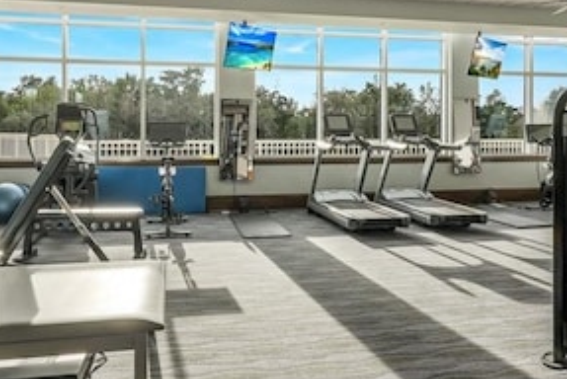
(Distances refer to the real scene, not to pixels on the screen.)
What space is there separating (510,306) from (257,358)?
2.11 m

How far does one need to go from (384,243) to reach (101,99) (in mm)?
5592

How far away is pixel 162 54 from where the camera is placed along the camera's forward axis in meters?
9.91

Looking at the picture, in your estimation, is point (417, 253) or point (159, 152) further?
point (159, 152)

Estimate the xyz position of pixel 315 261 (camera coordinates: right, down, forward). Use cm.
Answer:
(32, 71, 608)

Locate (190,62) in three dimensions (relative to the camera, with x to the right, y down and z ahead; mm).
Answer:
(-1629, -2255, 10000)

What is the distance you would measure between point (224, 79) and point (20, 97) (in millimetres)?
3395

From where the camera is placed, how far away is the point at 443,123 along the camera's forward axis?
11.2 meters

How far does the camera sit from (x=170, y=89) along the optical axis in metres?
10.0

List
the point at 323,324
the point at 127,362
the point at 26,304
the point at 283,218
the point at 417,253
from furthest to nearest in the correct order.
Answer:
1. the point at 283,218
2. the point at 417,253
3. the point at 323,324
4. the point at 127,362
5. the point at 26,304

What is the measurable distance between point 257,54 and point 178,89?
5.12 feet

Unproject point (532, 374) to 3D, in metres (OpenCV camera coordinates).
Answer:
(1.37, 1.00, 3.34)

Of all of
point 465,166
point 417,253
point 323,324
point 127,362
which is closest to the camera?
point 127,362

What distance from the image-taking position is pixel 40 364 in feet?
10.6

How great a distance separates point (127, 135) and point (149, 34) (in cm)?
179

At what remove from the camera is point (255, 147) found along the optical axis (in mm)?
10310

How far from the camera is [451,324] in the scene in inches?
163

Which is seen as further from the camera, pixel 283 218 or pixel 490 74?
pixel 490 74

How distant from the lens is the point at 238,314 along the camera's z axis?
434 centimetres

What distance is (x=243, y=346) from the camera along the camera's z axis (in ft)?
12.2

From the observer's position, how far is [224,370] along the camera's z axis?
339 cm

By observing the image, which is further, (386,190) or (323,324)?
(386,190)

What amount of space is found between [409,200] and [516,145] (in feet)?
12.5
